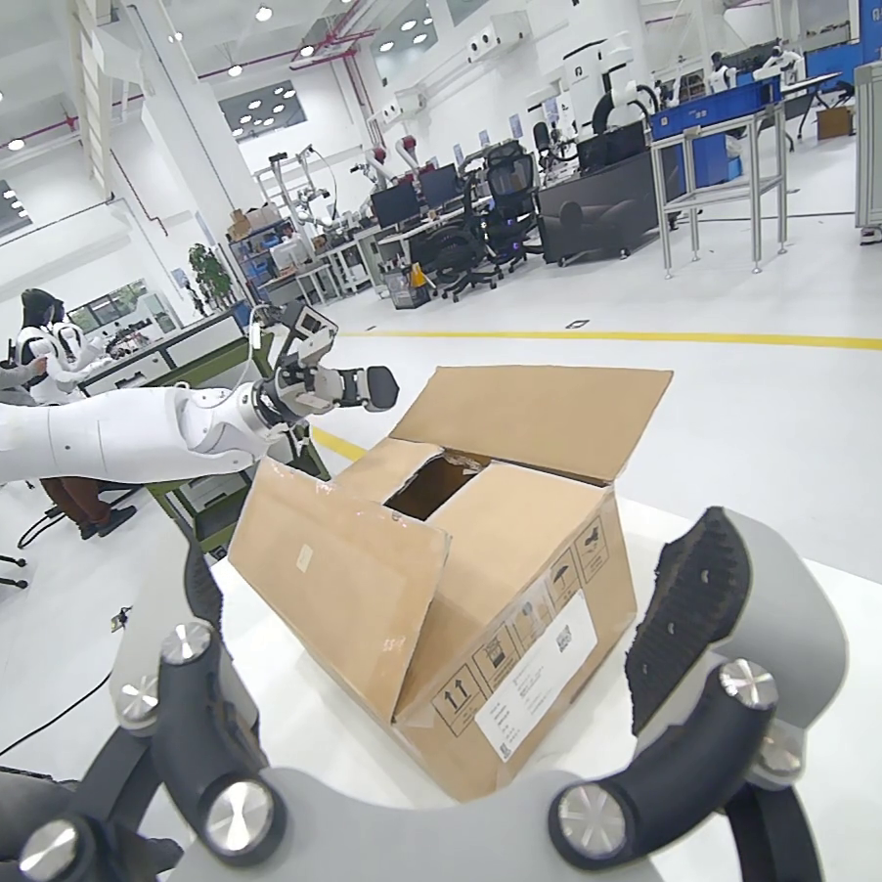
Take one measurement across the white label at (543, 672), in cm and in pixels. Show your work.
Physical size ≈ 12.5 cm
Edge pixels: (488, 741), (590, 615)
Apparent size = √((590 - 488)² + (741 - 615)²) = 162 px
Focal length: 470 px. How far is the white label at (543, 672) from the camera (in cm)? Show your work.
Depth = focal length · physical size / apparent size = 470 · 12.5 / 162 = 36.3 cm
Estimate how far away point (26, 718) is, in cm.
156.0
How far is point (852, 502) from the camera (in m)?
1.184
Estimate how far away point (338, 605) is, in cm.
33.2
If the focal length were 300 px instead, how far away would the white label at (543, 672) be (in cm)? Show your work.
Depth = focal length · physical size / apparent size = 300 · 12.5 / 162 = 23.1 cm
